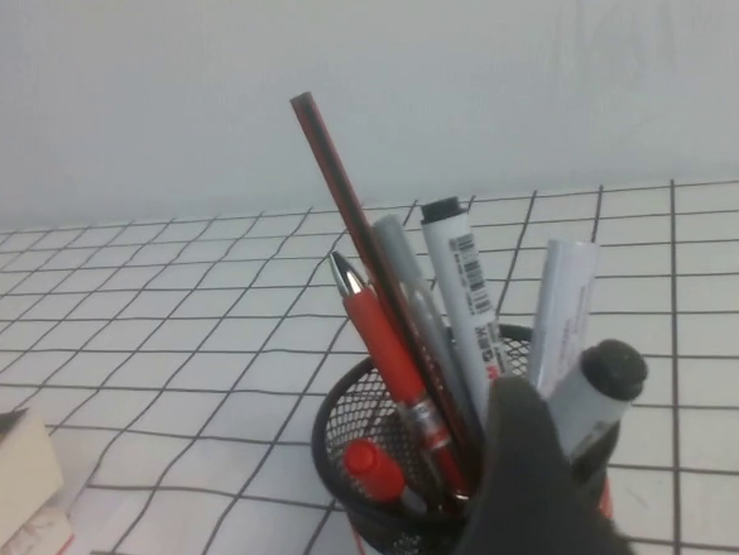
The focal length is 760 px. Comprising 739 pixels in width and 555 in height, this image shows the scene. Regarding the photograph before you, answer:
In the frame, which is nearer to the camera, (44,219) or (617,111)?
(617,111)

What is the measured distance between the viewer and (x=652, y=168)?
565mm

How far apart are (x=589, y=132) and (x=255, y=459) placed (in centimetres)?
34.6

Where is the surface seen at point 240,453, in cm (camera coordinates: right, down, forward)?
(-6.8, 9.2, 39.9)

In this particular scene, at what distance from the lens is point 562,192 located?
587mm

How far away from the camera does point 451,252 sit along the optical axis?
0.244 meters

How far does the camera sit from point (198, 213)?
73.4 cm

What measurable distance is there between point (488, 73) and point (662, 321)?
0.242 m

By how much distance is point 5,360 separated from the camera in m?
0.555

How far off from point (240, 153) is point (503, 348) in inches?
18.82

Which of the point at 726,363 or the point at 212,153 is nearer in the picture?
the point at 726,363

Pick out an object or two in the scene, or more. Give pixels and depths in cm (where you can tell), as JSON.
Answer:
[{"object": "black mesh pen holder", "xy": [401, 546]}, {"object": "black cap", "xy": [615, 367], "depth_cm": 17.9}, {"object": "red pen", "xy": [387, 353], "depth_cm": 25.0}]

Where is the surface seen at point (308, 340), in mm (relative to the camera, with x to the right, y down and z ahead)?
(-39, 40, 484)

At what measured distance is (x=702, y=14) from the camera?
500mm

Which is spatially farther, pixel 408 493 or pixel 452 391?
pixel 452 391

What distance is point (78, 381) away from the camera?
0.505m

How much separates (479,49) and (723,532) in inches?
15.04

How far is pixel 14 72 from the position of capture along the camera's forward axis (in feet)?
2.354
